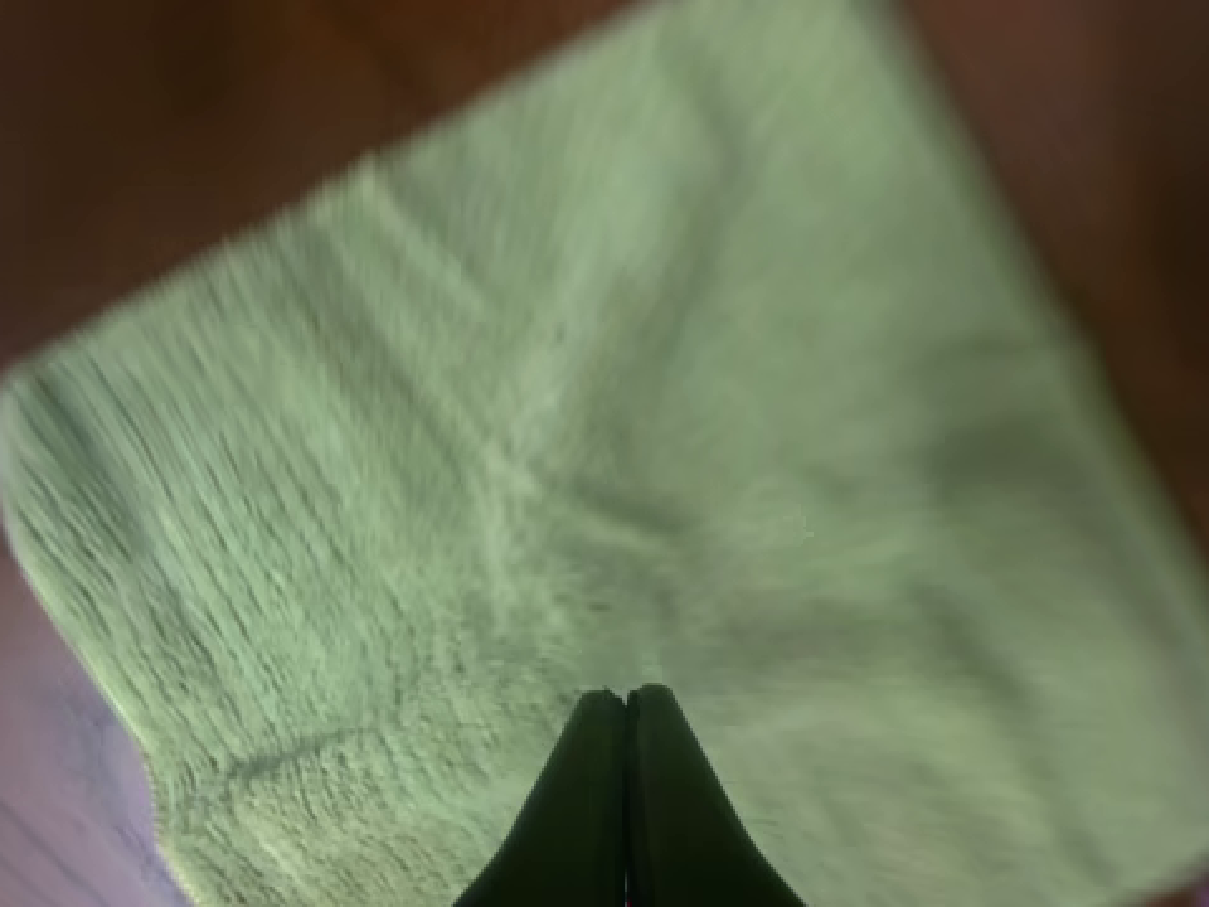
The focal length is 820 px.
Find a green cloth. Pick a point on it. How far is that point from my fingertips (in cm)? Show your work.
Where the fingertips would meet: pixel (613, 749), depth ≈ 9.5 cm
Green cloth: pixel (613, 411), depth ≈ 24.3 cm
Forward = object depth - fingertip depth = 24.3 - 9.5 = 14.8 cm
Right of the fingertips ≈ 0.0 cm
Down from the fingertips ≈ -4.6 cm
Distance = √(forward² + right² + down²) = √(14.8² + 0.0² + (-4.6)²) = 15.5 cm
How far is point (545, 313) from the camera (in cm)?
24.4
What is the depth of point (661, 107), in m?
0.24
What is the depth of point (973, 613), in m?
0.24
